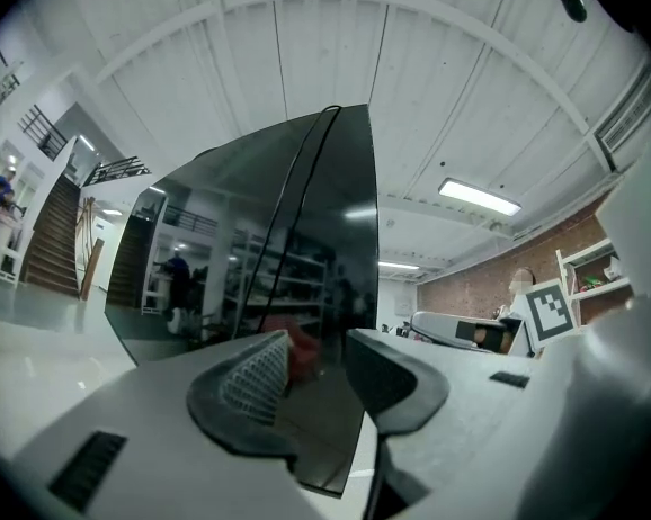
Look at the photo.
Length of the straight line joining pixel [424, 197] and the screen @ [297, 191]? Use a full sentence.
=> distance from pixel [424, 197] to the screen @ [297, 191] is roughly 2.47 meters
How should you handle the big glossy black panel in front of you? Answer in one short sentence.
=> Hold it gently by its edges and avoid scratching or pressing hard on the glossy surface.
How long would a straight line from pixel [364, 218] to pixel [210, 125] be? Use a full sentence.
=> The real-world distance between pixel [364, 218] and pixel [210, 125] is approximately 2.18 meters.
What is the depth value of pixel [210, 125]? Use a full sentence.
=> The z-distance from the camera to pixel [210, 125] is 1.29 meters.
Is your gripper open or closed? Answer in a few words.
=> Open, with fingers apart.
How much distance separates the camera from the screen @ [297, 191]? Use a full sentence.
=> From where the picture was taken, the screen @ [297, 191] is about 0.26 meters away.
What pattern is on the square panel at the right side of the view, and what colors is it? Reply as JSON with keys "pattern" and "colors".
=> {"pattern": "blocky square marker", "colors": ["black", "white"]}
